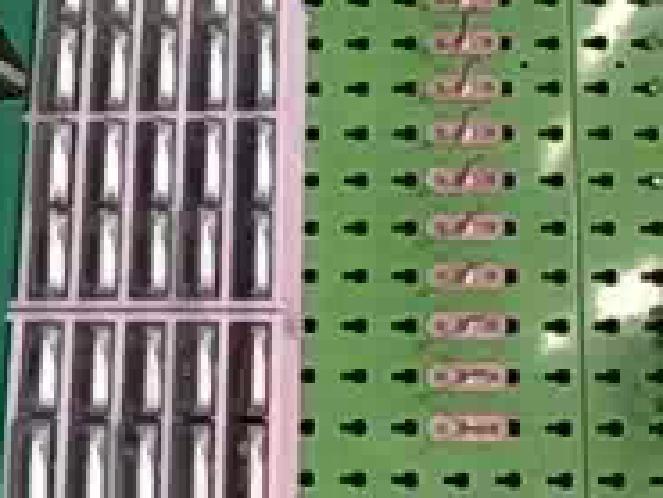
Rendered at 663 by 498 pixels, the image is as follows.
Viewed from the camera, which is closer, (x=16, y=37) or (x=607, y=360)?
(x=16, y=37)

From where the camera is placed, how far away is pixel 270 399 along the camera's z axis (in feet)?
1.981

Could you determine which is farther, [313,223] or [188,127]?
[313,223]

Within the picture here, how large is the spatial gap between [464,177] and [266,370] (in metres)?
0.311

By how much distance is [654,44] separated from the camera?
2.661 ft

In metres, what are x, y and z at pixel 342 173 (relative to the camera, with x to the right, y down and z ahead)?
(0.012, -0.076, 0.801)

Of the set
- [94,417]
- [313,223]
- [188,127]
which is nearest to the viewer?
[94,417]

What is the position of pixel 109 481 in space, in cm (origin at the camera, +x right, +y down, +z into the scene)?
(-17.2, 18.2, 59.8)

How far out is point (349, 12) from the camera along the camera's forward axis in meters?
0.839

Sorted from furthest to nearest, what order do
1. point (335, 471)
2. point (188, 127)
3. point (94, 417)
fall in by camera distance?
point (335, 471) → point (188, 127) → point (94, 417)

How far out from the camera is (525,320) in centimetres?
75.5

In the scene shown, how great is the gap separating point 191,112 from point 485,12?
13.84 inches

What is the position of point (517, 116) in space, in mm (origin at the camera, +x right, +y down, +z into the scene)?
(193, -136, 801)

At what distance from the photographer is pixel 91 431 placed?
0.607 meters

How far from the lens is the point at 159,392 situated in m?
0.609

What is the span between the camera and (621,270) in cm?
75.8

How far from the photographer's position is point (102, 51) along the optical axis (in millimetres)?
678

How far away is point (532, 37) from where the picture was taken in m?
0.818

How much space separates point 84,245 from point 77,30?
186 millimetres

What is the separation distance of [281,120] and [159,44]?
0.122 meters

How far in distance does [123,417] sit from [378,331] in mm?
266

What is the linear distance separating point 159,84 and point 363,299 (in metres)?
0.278

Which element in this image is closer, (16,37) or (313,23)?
(16,37)
